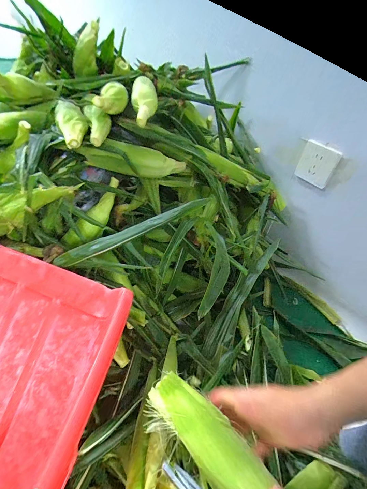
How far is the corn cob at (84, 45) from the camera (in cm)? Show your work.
Endpoints: (87, 23), (86, 76)
Physical span ≈ 13.5 cm
Apparent span = √((87 - 86)² + (76 - 23)²) = 53 px
Focal length ≈ 240 px
Distance from the camera = focal length × physical span / apparent span = 240 × 13.5 / 53 = 61.1 cm
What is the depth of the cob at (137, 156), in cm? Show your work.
Endpoints: (78, 148), (184, 171)
Physical span ≈ 24.3 cm
Apparent span = √((184 - 78)² + (171 - 148)²) = 108 px
Distance from the camera = focal length × physical span / apparent span = 240 × 24.3 / 108 = 54.0 cm
